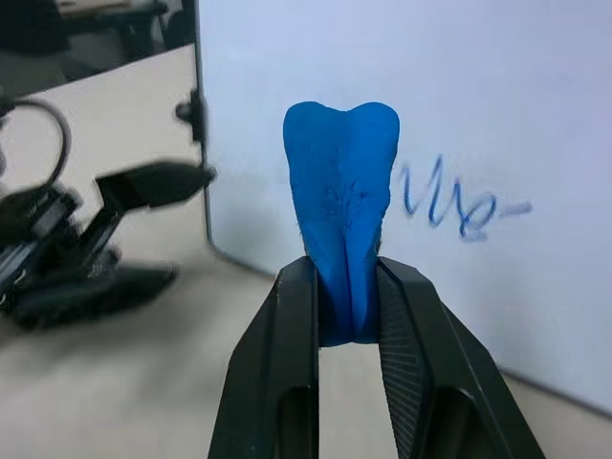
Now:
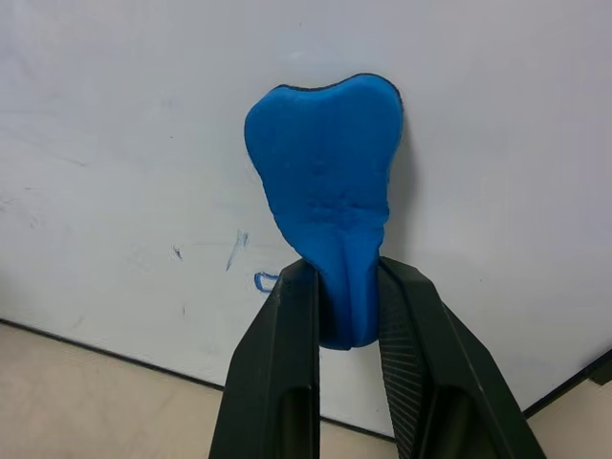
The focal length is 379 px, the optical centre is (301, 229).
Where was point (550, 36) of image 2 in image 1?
out of view
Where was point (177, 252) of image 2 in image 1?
hidden
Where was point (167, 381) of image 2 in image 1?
hidden
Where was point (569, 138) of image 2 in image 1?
out of view
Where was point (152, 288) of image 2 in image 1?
hidden
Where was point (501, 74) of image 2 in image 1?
out of view
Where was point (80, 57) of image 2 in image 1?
[350, 75]
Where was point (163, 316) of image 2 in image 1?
hidden
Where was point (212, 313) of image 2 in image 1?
[403, 250]
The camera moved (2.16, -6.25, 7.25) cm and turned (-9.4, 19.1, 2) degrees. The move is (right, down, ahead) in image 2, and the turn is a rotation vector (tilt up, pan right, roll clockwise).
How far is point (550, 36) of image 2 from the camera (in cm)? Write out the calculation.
Match in image 1: out of view, so can't triangulate
Depth by eye: about 8.2 cm
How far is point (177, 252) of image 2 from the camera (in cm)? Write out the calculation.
Match in image 1: hidden, so can't triangulate
Depth by eye: about 14.4 cm
